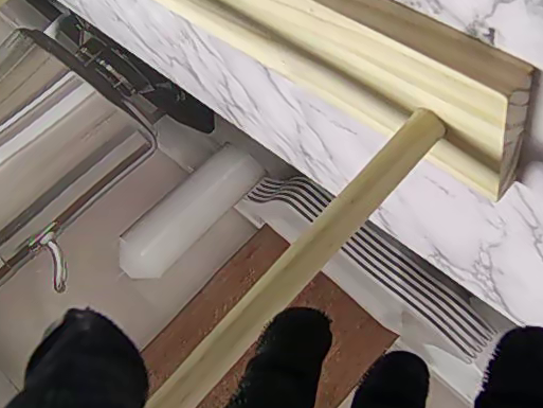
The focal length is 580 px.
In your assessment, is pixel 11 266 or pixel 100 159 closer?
pixel 11 266

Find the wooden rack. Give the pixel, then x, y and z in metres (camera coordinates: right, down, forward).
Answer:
(315, 25), at (0.019, -0.075, 0.251)

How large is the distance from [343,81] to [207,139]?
1.159 ft

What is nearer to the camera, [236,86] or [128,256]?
[236,86]

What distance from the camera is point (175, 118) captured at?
2.085 feet

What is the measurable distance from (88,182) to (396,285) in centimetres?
33.9

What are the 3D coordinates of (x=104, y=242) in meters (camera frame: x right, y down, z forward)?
(-0.162, 0.039, 0.573)

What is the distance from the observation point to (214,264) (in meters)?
0.539

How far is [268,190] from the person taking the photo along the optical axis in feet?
1.819

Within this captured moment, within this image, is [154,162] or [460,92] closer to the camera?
[460,92]

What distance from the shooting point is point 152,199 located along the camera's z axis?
0.589 m

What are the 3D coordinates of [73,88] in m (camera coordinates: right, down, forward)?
(-0.228, -0.132, 0.695)

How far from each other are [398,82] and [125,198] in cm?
41.3

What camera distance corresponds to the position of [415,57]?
0.702 ft

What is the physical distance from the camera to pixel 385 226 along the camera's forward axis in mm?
463

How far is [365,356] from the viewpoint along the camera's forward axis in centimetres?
46.8

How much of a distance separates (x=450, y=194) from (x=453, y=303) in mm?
164

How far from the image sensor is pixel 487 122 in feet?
0.693
